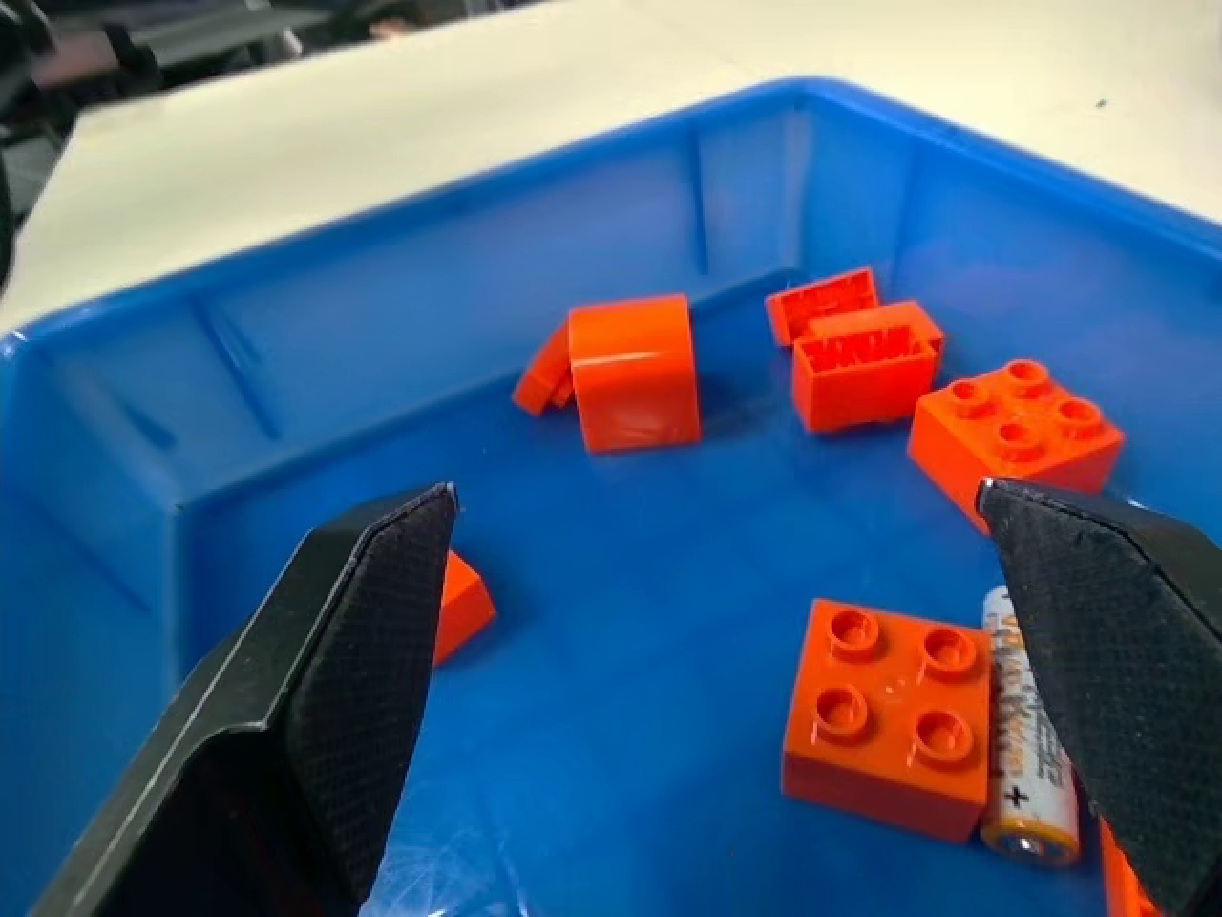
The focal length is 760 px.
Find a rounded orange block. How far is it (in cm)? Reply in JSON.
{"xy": [631, 348], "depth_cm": 19.7}
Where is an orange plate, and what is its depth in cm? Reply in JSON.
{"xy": [888, 715], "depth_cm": 13.1}
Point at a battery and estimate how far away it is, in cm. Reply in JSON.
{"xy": [1028, 822], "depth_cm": 12.1}
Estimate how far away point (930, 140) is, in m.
0.19
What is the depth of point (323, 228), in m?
0.20
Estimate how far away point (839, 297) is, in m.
0.23
